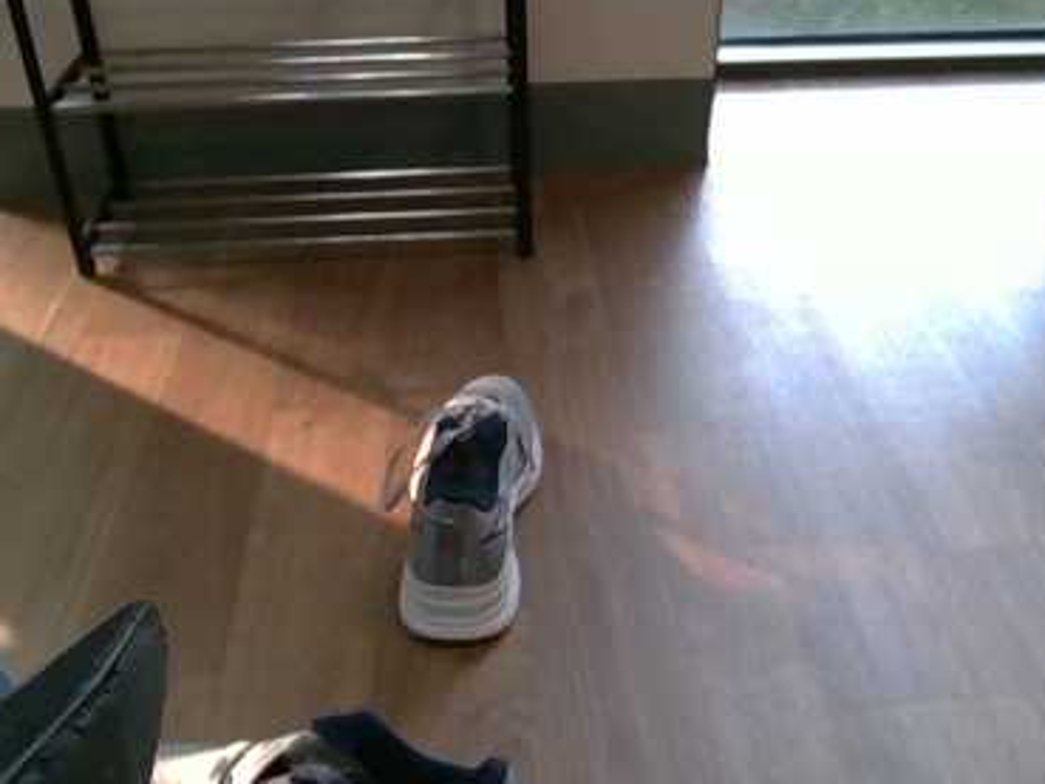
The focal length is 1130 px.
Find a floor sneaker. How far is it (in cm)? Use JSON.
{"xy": [477, 462], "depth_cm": 76.7}
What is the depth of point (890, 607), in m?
0.824
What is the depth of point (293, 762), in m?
0.577
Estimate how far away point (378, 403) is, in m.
1.041
